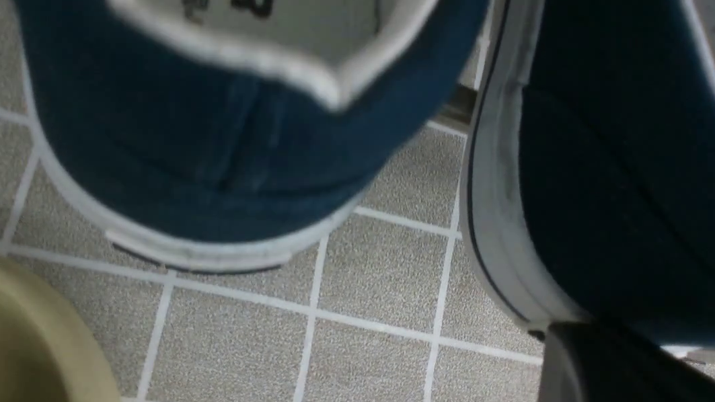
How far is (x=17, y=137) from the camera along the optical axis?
0.621ft

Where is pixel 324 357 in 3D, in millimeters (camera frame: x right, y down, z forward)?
(-11, 54, 207)

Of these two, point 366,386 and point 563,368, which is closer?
point 563,368

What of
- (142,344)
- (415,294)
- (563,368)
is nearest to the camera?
(563,368)

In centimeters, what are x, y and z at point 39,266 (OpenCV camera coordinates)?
(-9.7, 2.0, 18.2)

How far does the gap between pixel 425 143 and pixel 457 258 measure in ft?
0.15

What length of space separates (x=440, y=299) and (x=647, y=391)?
0.440ft

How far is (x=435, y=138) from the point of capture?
0.24 m

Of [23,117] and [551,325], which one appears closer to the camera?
[551,325]

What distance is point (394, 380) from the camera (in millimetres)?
213

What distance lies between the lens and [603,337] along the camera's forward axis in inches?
4.26

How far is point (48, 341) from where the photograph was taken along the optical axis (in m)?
0.16

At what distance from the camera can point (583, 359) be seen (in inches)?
3.99

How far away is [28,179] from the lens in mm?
188

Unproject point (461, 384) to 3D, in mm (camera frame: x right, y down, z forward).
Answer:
(38, 67, 221)

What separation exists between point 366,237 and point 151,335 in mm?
80

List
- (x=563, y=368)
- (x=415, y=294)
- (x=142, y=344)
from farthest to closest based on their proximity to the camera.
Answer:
(x=415, y=294)
(x=142, y=344)
(x=563, y=368)

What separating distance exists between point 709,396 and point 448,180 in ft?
0.49

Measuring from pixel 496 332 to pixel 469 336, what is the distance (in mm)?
11

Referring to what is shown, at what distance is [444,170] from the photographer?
0.770 ft

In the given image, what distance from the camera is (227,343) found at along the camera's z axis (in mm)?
197

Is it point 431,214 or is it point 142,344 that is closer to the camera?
point 142,344

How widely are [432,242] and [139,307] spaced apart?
105 millimetres
